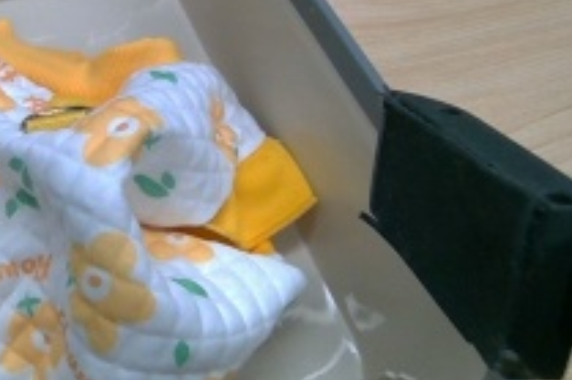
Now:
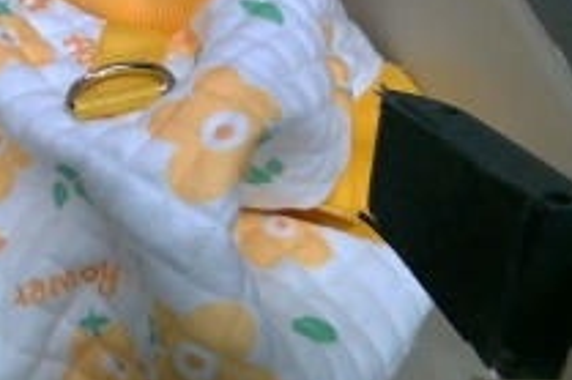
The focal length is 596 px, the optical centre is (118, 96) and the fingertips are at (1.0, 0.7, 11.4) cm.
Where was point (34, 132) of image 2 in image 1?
out of view
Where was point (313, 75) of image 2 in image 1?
[195, 116]
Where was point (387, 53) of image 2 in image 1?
[269, 131]
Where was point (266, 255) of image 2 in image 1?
[164, 253]
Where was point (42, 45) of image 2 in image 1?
[7, 99]
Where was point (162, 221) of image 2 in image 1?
[77, 179]
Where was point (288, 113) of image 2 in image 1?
[170, 127]
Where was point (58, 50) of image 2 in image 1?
[19, 104]
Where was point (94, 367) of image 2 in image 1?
[26, 346]
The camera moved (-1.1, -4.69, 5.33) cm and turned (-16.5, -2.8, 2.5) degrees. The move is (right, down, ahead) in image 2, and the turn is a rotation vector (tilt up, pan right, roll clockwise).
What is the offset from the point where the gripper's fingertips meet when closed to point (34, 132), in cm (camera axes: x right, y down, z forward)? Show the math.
Match in image 1: out of view, so can't triangulate
Depth by eye ≈ 13.7 cm
Right of the camera = (x - centre x) × depth / focal length = (34 - 118) × 13.7 / 596 = -1.9 cm
Down from the camera = (y - centre y) × depth / focal length = (132 - 96) × 13.7 / 596 = 0.8 cm
From the fingertips = (right, down, depth) - fingertips = (-1.9, 0.8, 13.7) - (1.0, 0.7, 11.4) = (-2.9, 0.1, 2.3) cm
If I closed now, would that point be between the fingertips? no
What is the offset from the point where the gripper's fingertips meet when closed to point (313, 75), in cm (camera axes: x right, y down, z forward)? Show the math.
Match in image 1: (195, 116)
Lens distortion: small
Without the rotation = (195, 116) rotated by (16.5, 2.8, -2.5) degrees = (225, -64)
Shift in y = -64 - 75 = -139 px
Pixels from centre = -64 - 96 = -160 px
Depth = (focal length × move down - pixels from centre × move ahead) / shift = (596 × (-4.69) - (-160) × 5.33) / (-139) = (-2795.24 - (-852.8)) / (-139) = -1942.44 / (-139) = 14.0 cm
Right of the camera = (x - centre x) × depth / focal length = (313 - 118) × 14.0 / 596 = 4.6 cm
Down from the camera = (y - centre y) × depth / focal length = (75 - 96) × 14.0 / 596 = -0.5 cm
From the fingertips = (right, down, depth) - fingertips = (4.6, -0.5, 14.0) - (1.0, 0.7, 11.4) = (3.6, -1.2, 2.6) cm
If I closed now, would that point be between the fingertips? no
